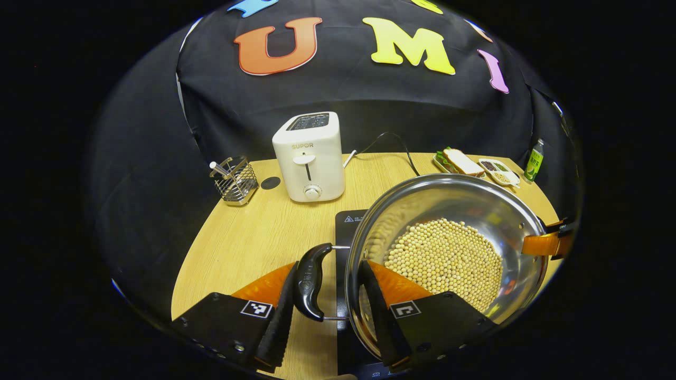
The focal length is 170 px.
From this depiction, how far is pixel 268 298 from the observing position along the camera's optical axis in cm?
7.4

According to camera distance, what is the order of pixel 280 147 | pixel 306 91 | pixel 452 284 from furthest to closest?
pixel 306 91 > pixel 280 147 > pixel 452 284

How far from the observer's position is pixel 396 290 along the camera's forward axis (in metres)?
0.08

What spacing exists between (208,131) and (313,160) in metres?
0.50

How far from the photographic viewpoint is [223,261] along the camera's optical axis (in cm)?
21.2

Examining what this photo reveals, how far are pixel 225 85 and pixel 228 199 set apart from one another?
0.43 meters

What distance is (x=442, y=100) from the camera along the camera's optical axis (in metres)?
0.42

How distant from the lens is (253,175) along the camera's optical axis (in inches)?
14.04

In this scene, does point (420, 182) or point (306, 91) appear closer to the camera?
point (420, 182)

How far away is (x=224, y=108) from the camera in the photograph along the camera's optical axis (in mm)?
395

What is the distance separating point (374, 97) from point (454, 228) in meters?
0.47

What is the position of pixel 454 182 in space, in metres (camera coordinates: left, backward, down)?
(-0.141, -0.167, -0.015)

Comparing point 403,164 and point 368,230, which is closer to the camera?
point 368,230

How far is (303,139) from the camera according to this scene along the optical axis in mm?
238

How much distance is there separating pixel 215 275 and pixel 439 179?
356 millimetres

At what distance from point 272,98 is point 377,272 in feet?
1.80

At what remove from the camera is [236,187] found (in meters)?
0.29

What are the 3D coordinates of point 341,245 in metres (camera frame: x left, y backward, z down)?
(-0.005, -0.199, 0.073)

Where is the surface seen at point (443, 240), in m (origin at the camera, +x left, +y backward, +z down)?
(-0.129, -0.167, 0.066)

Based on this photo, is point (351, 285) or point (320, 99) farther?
point (320, 99)

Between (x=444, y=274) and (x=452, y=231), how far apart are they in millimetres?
67

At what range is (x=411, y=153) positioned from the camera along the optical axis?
19.23 inches

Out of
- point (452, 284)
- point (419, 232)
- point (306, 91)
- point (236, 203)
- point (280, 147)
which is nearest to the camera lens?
point (452, 284)
